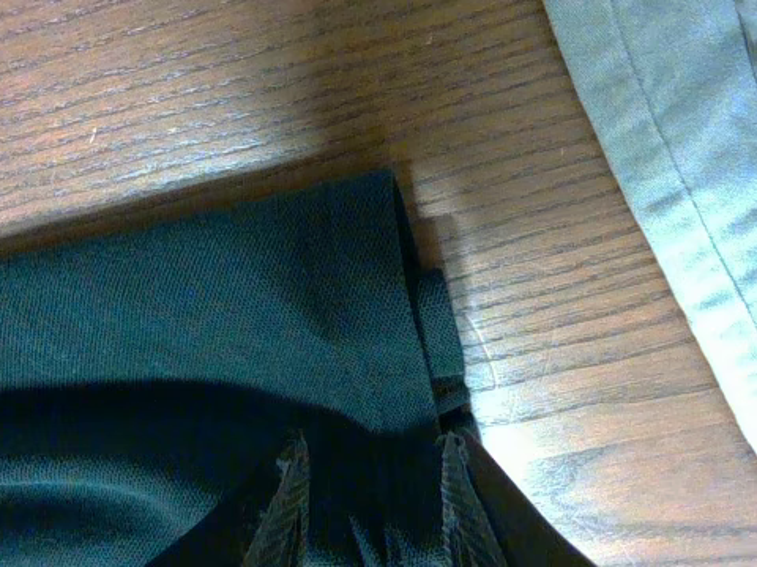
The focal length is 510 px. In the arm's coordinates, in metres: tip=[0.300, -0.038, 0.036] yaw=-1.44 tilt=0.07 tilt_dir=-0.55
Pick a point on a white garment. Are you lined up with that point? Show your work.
White garment: pixel (716, 79)
Going straight down, the gripper lands at: (371, 370)
Gap right in the image ~ 0.074 m
Gap up in the image ~ 0.068 m
Image right, in the arm's axes = (cos(yaw), sin(yaw)) = (cos(-1.44), sin(-1.44)) = (0.130, -0.991)
Image up, in the arm's axes = (-sin(yaw), cos(yaw)) = (0.991, 0.130)
Move = gap right * image right + gap up * image up = 0.074 * (0.130, -0.991) + 0.068 * (0.991, 0.130) = (0.077, -0.064) m
Target = tip + move = (0.300, -0.038) + (0.077, -0.064) = (0.377, -0.102) m
Distance to move = sqrt(0.077**2 + (-0.064)**2) = 0.100 m
Lined up (within 0.02 m)? 0.100 >= 0.02, so no
